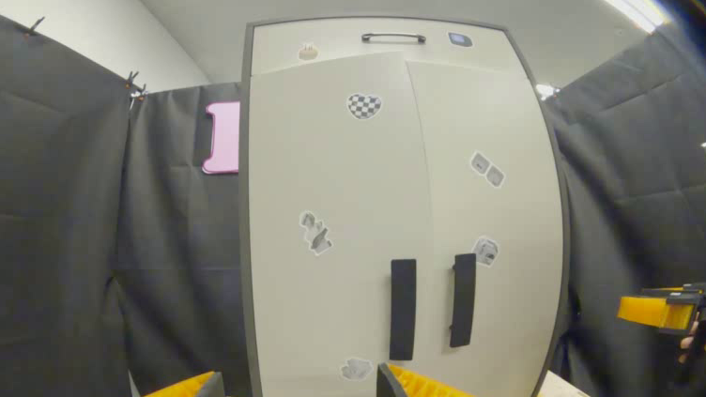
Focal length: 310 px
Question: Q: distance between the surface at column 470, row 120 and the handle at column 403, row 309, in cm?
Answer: 32.7

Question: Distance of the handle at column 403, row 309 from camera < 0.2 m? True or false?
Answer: false

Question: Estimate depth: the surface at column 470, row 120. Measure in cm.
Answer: 43.2

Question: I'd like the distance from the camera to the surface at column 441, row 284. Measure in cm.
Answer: 37.5

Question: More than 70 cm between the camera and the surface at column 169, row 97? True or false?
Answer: true

